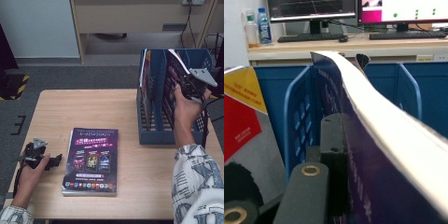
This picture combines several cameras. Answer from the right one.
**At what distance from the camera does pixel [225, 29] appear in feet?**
approx. 4.2 feet

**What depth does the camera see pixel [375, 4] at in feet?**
approx. 5.0 feet

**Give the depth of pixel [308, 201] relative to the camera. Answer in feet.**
approx. 0.2 feet

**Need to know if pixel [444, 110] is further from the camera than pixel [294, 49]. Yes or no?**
no

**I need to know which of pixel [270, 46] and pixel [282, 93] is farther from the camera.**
pixel [270, 46]

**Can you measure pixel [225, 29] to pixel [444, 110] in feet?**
approx. 4.4 feet

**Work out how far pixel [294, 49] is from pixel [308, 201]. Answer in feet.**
approx. 4.4 feet

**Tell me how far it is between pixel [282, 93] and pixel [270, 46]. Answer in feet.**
approx. 4.1 feet

